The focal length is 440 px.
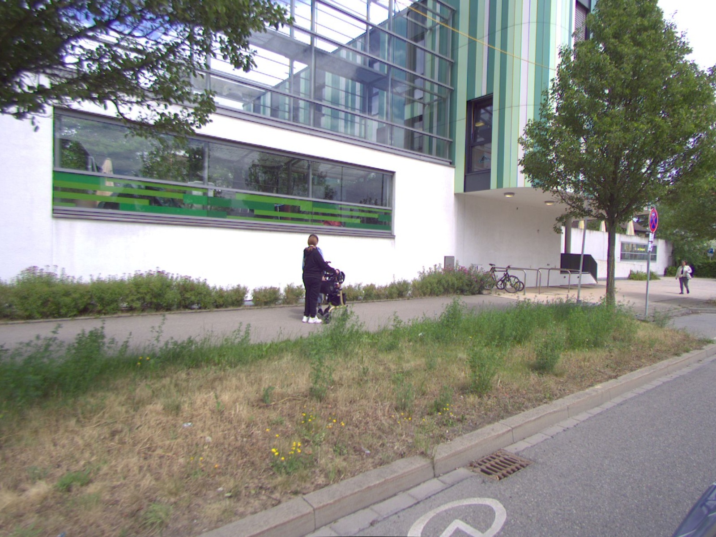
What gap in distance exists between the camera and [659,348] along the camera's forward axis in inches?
280

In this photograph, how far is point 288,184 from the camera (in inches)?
550

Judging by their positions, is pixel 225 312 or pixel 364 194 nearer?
pixel 225 312

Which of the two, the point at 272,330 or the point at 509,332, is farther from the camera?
the point at 272,330

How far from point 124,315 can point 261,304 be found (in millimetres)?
2795

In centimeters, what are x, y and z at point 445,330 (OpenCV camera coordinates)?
(135, 92, 684)

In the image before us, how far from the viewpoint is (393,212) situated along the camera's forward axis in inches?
581

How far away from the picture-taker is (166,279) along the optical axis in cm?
893

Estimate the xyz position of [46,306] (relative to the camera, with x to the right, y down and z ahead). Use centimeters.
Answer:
(-539, 63, 787)

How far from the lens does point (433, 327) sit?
6.96 m

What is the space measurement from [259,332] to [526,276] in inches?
607

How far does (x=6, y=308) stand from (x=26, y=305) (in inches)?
13.7

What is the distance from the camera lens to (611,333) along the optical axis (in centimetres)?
796

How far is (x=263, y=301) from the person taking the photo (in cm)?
1024

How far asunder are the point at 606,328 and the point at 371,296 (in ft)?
19.3

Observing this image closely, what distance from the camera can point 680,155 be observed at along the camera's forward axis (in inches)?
333

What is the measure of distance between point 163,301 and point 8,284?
2466mm

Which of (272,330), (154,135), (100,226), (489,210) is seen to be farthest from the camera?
(489,210)

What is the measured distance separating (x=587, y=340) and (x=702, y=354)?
189 centimetres

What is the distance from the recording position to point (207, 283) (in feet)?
31.7

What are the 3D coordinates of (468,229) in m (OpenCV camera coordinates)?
(4.28, -1.46, 17.04)

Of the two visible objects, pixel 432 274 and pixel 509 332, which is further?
pixel 432 274

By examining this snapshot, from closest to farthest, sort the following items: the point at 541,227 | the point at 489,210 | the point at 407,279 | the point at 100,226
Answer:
the point at 100,226 → the point at 407,279 → the point at 489,210 → the point at 541,227
